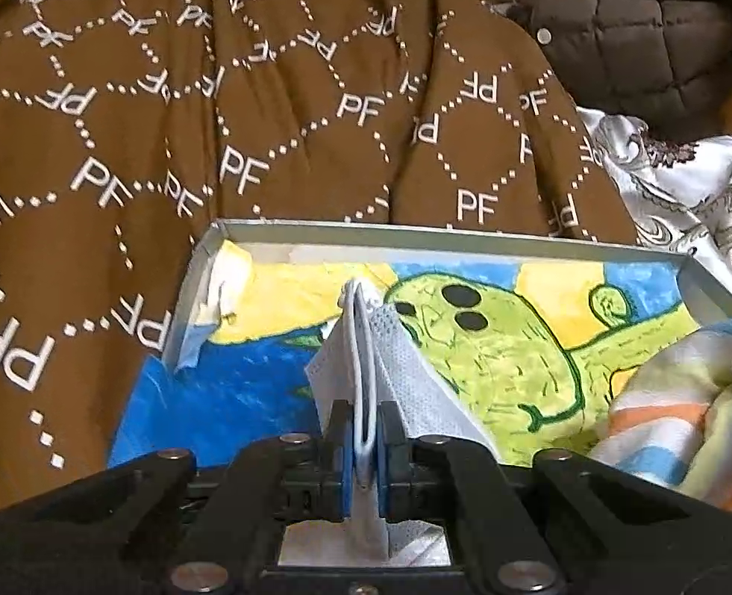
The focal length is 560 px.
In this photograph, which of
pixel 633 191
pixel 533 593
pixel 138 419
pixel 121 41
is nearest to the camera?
pixel 533 593

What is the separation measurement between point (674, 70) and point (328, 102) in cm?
46.5

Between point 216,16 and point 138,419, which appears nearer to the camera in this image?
point 138,419

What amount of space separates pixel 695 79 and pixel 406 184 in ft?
1.491

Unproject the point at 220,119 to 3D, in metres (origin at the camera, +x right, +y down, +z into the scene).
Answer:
(-0.102, -0.124, 0.370)

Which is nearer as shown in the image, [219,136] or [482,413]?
[482,413]

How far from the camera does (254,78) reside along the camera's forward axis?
388mm

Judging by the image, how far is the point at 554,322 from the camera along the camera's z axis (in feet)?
1.155

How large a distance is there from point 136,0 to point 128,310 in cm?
28.1

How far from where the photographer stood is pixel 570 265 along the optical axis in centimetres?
39.0

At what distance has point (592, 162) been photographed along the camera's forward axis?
0.439 meters

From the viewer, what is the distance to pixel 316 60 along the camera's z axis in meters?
0.414

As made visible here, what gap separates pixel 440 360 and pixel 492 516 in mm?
237

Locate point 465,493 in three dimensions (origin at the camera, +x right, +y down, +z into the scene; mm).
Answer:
(15, 31, 83)

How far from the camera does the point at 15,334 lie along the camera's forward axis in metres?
0.193

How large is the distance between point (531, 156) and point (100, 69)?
334mm

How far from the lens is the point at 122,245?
264 millimetres

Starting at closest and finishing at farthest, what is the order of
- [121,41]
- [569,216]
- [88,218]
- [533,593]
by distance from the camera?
[533,593]
[88,218]
[121,41]
[569,216]

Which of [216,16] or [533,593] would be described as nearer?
[533,593]

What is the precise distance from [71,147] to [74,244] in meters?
0.068

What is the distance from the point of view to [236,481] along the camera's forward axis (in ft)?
0.282

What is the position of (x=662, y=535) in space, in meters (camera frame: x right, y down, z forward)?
(0.041, 0.033, 0.064)

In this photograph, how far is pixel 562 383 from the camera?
0.305m
